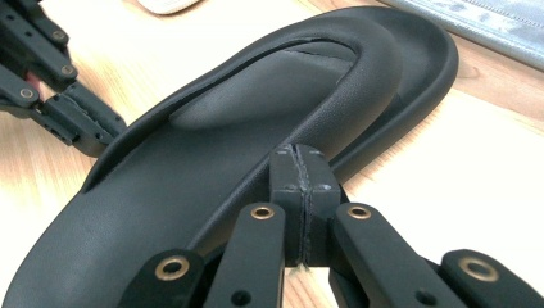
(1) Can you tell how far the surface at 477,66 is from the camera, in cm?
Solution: 17.3 centimetres
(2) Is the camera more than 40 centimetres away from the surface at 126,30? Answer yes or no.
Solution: No
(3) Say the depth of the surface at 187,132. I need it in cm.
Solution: 16.1 centimetres
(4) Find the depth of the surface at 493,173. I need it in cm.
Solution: 14.1 centimetres
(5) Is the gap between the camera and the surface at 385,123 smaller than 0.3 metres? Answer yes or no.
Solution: Yes
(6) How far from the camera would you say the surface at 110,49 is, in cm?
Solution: 26.2 centimetres
